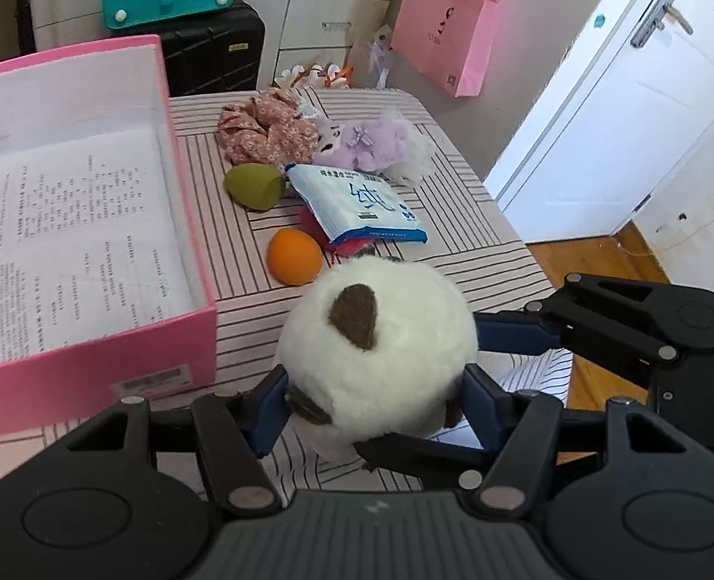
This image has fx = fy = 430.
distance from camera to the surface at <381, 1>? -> 43.6 inches, roughly.
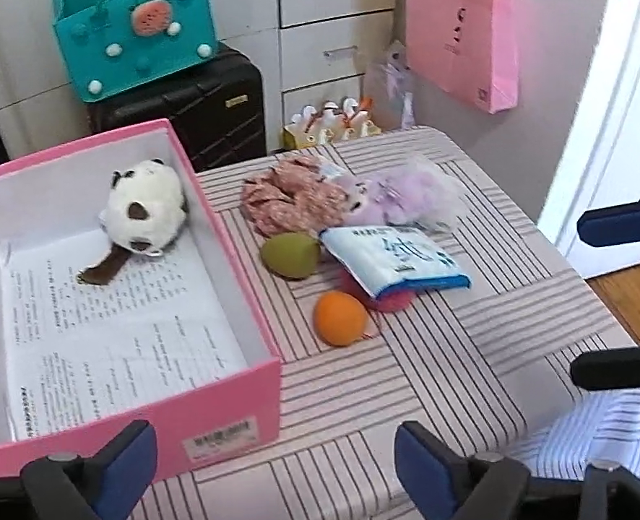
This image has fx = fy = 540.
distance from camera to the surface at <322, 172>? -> 22.3 inches, roughly.
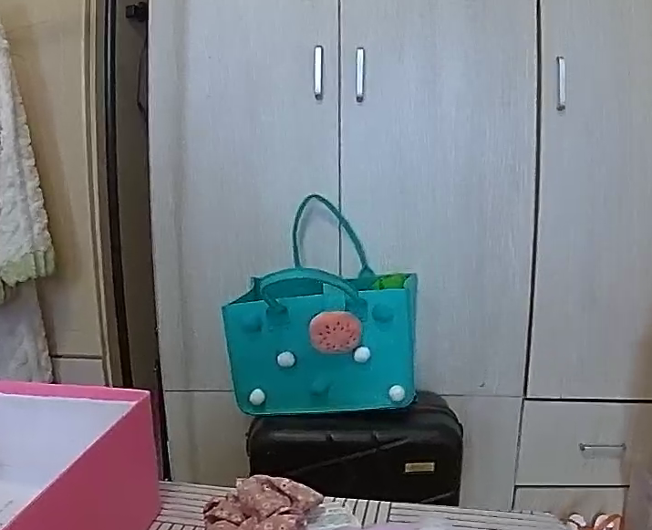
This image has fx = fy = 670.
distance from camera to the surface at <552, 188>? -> 46.3 inches, roughly.
